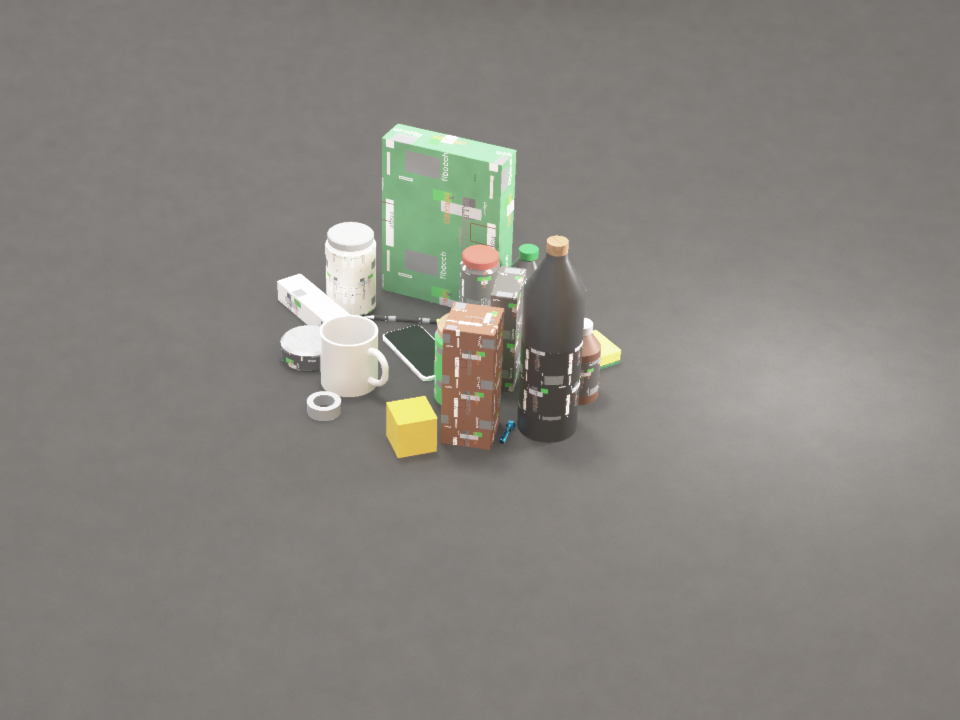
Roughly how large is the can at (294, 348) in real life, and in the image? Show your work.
True size ≈ 5.8 cm
Opposite edges: (281, 349), (319, 348)
Apparent size = √((319 - 281)² + (349 - 348)²) = 38 px
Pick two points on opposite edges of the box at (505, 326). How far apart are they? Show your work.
True size ≈ 18.3 cm
Opposite edges: (501, 388), (509, 267)
Apparent size = √((509 - 501)² + (388 - 267)²) = 121 px
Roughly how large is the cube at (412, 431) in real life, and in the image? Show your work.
True size ≈ 8.0 cm
Opposite edges: (407, 399), (416, 454)
Apparent size = √((416 - 407)² + (454 - 399)²) = 56 px
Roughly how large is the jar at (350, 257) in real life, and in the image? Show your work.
True size ≈ 14.6 cm
Opposite edges: (350, 222), (350, 314)
Apparent size = 314 - 222 = 92 px
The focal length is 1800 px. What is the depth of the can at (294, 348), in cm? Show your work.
Depth = focal length · true size / apparent size = 1800 · 5.8 / 38 = 274.7 cm
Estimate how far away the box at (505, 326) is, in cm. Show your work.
Depth = focal length · true size / apparent size = 1800 · 18.3 / 121 = 272.2 cm
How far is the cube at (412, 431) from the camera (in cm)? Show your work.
Depth = focal length · true size / apparent size = 1800 · 8.0 / 56 = 257.1 cm
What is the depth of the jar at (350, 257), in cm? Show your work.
Depth = focal length · true size / apparent size = 1800 · 14.6 / 92 = 285.7 cm
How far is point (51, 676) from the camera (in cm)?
218.5
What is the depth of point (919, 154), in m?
3.432
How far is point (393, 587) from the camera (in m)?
2.340
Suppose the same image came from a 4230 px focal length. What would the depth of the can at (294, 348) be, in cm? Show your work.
Depth = focal length · true size / apparent size = 4230 · 5.8 / 38 = 645.6 cm
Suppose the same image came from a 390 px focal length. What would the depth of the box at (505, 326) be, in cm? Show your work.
Depth = focal length · true size / apparent size = 390 · 18.3 / 121 = 59.0 cm
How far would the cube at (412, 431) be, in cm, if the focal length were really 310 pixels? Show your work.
Depth = focal length · true size / apparent size = 310 · 8.0 / 56 = 44.3 cm
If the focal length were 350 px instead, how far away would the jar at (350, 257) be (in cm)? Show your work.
Depth = focal length · true size / apparent size = 350 · 14.6 / 92 = 55.5 cm
